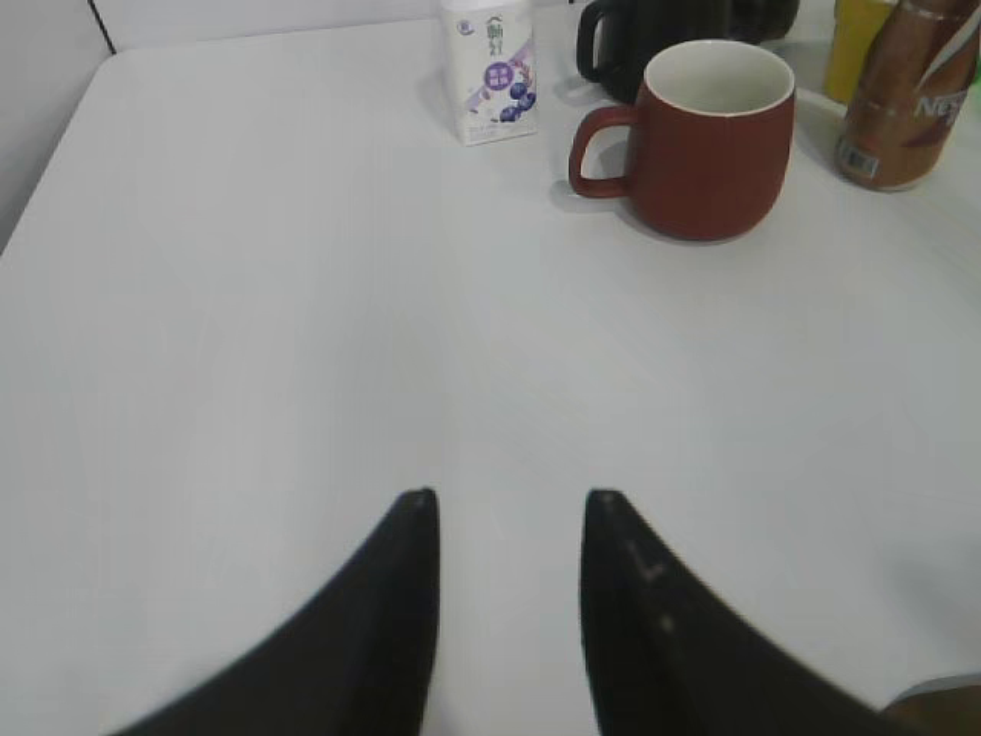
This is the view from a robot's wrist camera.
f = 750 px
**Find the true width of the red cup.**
around 10.6cm

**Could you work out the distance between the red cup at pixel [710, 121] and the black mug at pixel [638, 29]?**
around 15.3cm

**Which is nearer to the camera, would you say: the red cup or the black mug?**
the red cup

